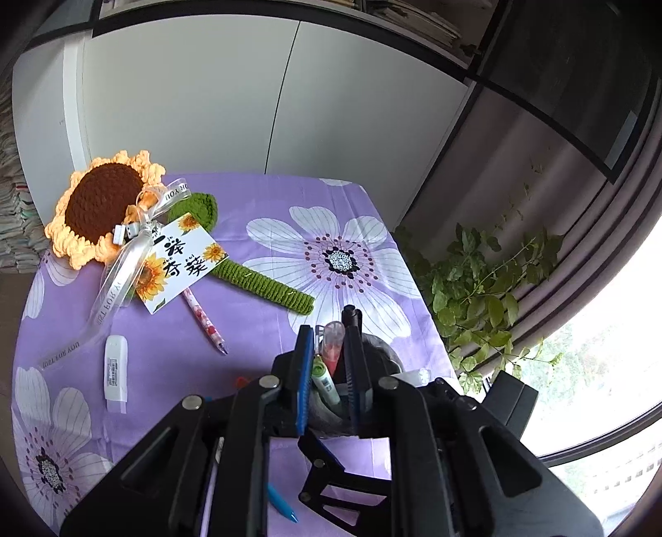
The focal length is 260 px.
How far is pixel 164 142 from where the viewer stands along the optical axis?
46.5 cm

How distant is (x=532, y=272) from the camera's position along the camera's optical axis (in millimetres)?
487

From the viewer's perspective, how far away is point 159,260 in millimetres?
231

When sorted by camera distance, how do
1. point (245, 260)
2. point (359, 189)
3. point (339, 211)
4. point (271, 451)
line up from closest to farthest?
point (271, 451), point (245, 260), point (339, 211), point (359, 189)

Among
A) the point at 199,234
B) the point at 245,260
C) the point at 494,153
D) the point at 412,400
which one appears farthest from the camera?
the point at 494,153

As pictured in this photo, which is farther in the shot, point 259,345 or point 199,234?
point 199,234

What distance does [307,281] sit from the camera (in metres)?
0.313

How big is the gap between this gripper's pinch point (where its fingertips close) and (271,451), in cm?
14.6

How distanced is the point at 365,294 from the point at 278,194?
0.728 ft

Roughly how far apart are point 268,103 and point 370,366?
0.607 metres

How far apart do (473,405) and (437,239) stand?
2.863 feet

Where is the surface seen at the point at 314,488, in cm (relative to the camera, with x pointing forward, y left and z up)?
(11.9, 1.2, -14.2)

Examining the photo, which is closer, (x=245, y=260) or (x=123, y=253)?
(x=123, y=253)

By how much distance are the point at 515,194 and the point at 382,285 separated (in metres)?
0.532

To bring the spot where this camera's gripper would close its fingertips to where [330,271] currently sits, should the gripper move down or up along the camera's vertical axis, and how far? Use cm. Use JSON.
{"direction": "up", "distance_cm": 3.3}

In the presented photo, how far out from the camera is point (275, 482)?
0.161 meters

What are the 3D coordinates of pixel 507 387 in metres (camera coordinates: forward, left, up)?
(0.095, -0.088, -0.059)

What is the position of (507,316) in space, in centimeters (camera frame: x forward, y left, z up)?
(55.7, -47.1, -12.3)

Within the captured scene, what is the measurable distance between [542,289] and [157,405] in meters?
0.789

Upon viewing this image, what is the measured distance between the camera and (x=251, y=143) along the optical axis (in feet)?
1.844

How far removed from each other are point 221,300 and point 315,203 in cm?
23.5

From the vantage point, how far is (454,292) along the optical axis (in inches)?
21.72

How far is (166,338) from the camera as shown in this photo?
212 mm

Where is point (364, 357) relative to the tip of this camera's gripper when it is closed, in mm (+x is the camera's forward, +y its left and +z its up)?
(-36, -13, 1)

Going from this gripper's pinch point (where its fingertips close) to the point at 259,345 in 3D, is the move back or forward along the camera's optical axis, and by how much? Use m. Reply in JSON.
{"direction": "forward", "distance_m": 0.113}

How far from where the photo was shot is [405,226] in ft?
3.303
